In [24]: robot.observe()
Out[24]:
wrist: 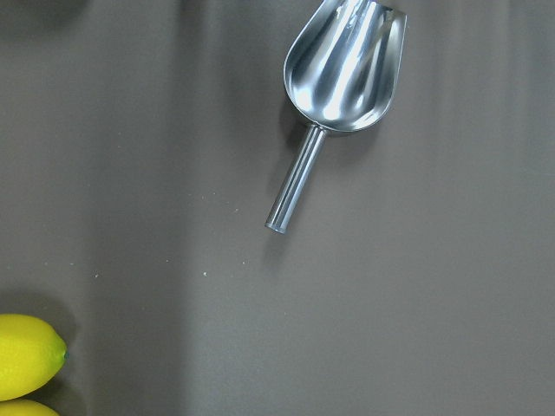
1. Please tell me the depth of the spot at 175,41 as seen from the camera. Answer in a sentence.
From the lens, the spot at 175,41 is about 36.6 centimeters away.
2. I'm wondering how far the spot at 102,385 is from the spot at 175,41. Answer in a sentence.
A straight line from the spot at 175,41 to the spot at 102,385 would be 32.1 centimeters long.
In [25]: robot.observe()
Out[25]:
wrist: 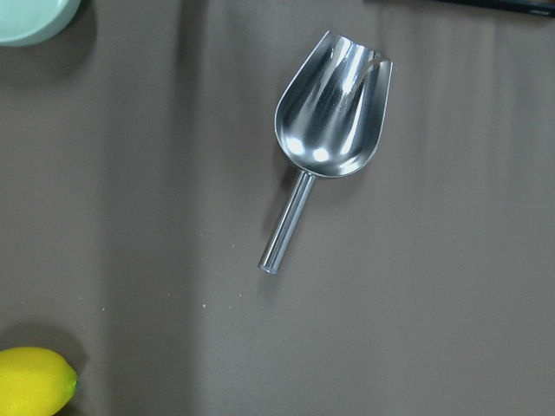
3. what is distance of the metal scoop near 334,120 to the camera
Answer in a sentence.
The depth of the metal scoop near 334,120 is 37.1 centimeters.
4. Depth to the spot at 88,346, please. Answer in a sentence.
The spot at 88,346 is at a depth of 38.9 centimeters.
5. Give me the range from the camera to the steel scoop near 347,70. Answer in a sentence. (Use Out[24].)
The steel scoop near 347,70 is at a depth of 35.2 centimeters.
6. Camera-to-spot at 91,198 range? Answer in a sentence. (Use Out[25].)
The z-distance from the camera to the spot at 91,198 is 38.6 centimeters.
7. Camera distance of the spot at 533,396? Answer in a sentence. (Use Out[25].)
From the lens, the spot at 533,396 is about 41.4 centimeters away.
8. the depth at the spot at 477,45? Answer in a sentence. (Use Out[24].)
Measured from the camera, the spot at 477,45 is 38.5 centimeters away.
